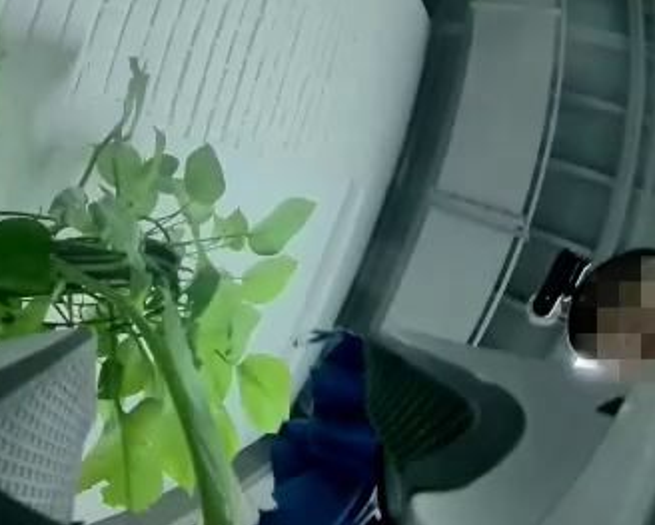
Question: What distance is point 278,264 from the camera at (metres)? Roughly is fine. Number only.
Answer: 0.58

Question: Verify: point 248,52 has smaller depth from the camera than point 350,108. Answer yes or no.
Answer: yes

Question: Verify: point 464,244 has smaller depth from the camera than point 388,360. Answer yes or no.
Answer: no

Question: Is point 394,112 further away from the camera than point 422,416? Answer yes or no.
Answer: yes

